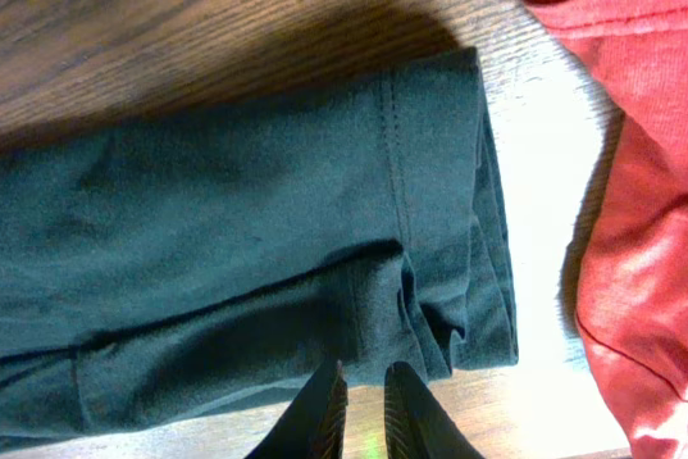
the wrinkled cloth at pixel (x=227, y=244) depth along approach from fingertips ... 0.059 m
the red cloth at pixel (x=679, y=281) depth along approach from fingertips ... 0.047 m
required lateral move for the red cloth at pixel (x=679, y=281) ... Right
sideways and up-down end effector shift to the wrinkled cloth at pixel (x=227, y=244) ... Left: 0.049 m, up: 0.005 m
